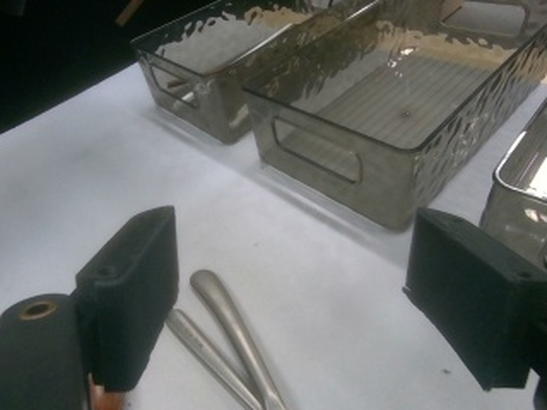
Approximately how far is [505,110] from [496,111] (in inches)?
1.00

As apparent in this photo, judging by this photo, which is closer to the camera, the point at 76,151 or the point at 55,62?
the point at 76,151

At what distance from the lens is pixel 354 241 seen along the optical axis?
27.1cm

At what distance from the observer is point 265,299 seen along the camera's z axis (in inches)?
9.79

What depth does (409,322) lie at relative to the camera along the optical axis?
22.5cm

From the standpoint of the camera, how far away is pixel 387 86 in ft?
1.30

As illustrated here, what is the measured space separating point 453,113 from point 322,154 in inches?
4.24

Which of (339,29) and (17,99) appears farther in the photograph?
(17,99)

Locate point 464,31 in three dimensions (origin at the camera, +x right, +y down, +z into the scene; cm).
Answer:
(20.2, -18.4, 40.0)

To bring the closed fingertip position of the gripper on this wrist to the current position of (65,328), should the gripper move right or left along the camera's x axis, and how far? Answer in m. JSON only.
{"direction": "left", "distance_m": 0.039}

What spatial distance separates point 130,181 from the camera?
14.11 inches

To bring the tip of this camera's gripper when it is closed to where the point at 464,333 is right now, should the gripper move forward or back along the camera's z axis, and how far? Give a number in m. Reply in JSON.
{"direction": "back", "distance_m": 0.032}

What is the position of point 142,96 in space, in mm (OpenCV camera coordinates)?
(-169, -140, 471)

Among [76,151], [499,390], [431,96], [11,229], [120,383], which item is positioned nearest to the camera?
[120,383]

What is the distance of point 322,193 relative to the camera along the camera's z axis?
1.003 ft

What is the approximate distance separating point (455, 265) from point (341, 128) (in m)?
0.17

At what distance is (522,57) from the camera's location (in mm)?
282

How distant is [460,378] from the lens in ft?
0.66

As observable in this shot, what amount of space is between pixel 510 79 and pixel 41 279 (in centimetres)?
39.7

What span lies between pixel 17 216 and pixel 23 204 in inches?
0.68

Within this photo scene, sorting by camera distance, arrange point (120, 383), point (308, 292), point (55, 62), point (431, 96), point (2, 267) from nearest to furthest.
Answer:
1. point (120, 383)
2. point (308, 292)
3. point (2, 267)
4. point (431, 96)
5. point (55, 62)

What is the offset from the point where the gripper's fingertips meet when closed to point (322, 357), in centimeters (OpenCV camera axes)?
(2.4, 8.1, 10.5)

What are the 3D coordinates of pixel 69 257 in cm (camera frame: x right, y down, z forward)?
(-17.1, 4.4, 30.2)

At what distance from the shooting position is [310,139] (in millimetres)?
324

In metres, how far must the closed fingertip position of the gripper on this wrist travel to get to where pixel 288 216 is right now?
0.18

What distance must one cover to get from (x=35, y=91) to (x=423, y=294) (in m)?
0.68

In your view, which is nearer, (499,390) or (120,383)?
(120,383)
